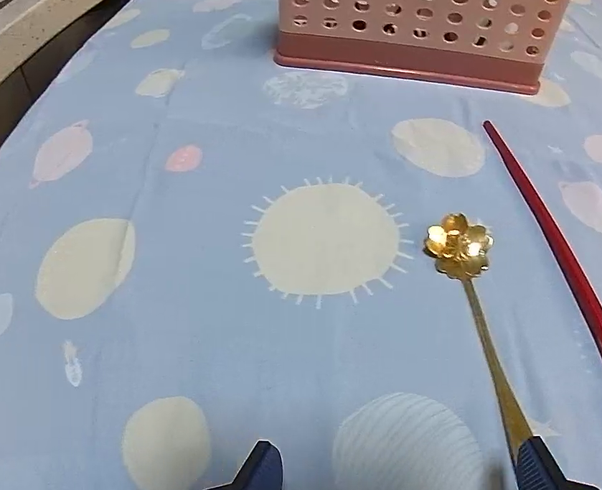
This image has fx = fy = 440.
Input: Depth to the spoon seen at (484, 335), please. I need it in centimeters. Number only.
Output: 15.1
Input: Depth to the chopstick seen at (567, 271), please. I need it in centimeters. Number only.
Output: 16.7
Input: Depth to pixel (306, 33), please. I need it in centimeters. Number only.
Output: 26.7
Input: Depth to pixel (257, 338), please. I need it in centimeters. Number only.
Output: 15.5
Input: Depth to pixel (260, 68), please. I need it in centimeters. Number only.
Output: 28.0
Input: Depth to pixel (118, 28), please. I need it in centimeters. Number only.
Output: 36.5
